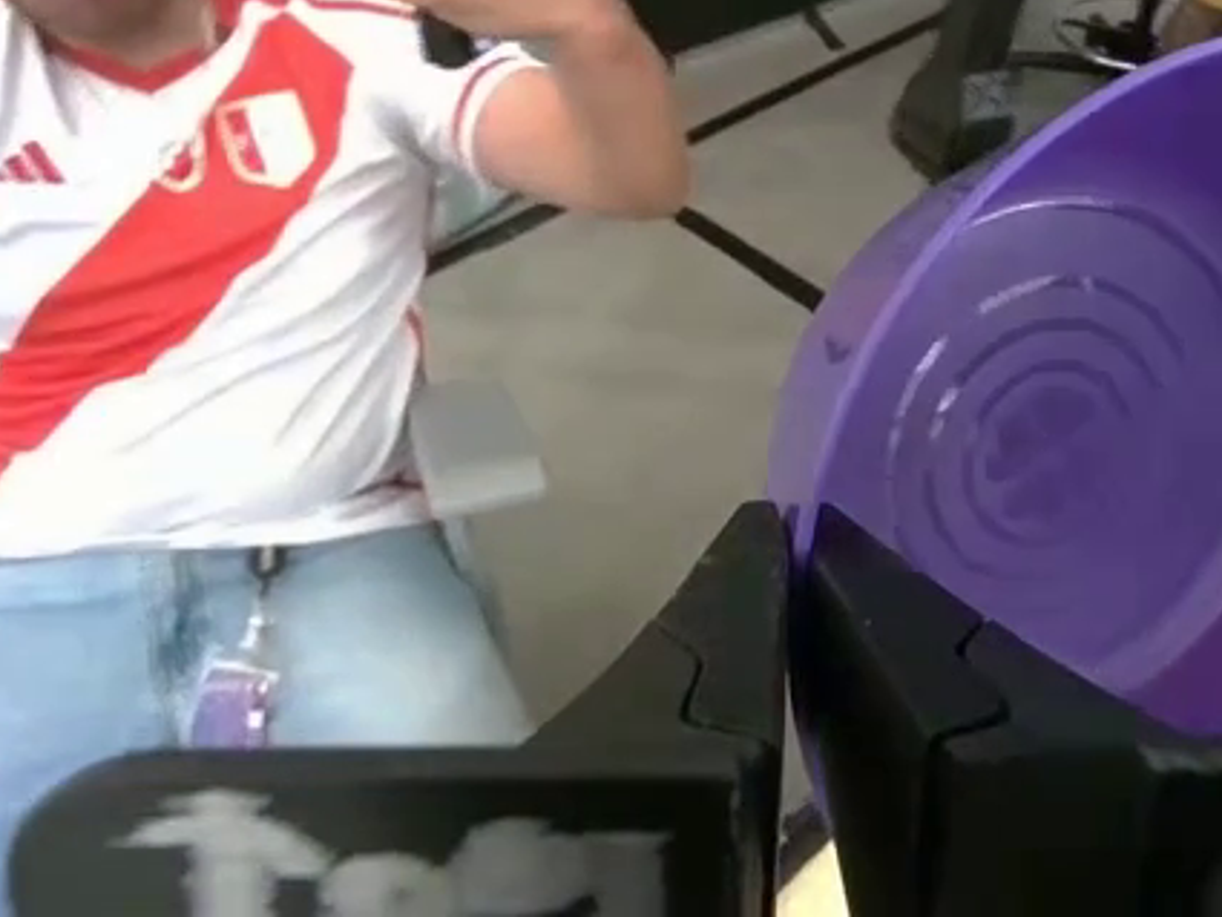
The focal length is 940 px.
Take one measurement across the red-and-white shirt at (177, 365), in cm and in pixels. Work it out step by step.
Physical size: about 35.2 cm
Endpoints: (163, 66), (186, 546)
Size in the image = sqrt((186 - 163)^2 + (546 - 66)^2) = 481 px
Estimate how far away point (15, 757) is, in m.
0.635
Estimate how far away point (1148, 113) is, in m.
0.120
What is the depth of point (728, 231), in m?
2.322
